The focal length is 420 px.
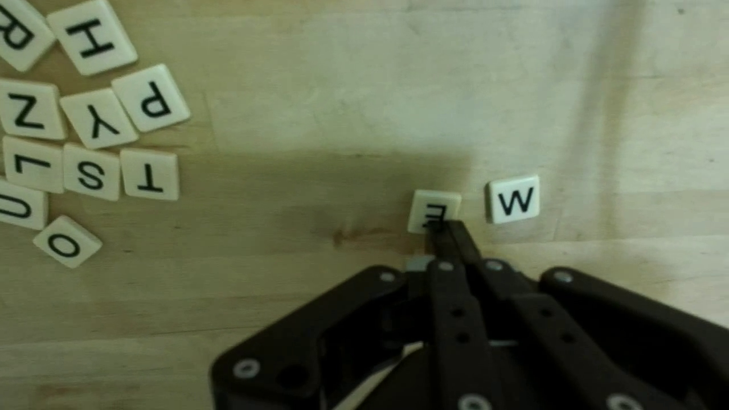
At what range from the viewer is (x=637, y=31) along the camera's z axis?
0.449 feet

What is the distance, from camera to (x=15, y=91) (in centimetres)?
13.4

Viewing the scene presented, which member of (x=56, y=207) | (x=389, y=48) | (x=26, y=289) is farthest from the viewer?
(x=26, y=289)

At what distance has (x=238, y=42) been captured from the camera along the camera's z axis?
0.438ft

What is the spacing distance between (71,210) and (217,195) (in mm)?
57

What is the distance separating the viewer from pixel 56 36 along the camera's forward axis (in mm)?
126

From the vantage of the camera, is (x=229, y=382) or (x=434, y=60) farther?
(x=434, y=60)

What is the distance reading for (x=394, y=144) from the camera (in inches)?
6.07

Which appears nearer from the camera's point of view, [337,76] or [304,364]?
[304,364]

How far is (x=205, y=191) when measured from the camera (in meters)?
0.16

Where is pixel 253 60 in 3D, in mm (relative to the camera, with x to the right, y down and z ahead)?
(-37, -48, 137)

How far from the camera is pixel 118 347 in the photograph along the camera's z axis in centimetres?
20.2

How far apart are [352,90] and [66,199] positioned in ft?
0.38

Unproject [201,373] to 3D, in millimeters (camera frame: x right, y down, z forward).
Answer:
(-86, 86, 215)

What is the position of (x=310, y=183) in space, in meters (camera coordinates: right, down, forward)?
(-0.022, -0.009, 0.161)

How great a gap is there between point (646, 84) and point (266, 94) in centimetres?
13.2

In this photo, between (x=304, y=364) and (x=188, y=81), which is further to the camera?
(x=188, y=81)

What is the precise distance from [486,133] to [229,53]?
0.305ft

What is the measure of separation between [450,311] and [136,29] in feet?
0.41

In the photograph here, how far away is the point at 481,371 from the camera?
0.08 m

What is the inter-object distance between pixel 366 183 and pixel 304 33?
0.06 metres

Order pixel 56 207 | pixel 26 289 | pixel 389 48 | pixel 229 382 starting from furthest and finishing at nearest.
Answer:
pixel 26 289 → pixel 56 207 → pixel 389 48 → pixel 229 382

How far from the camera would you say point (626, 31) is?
5.38 inches
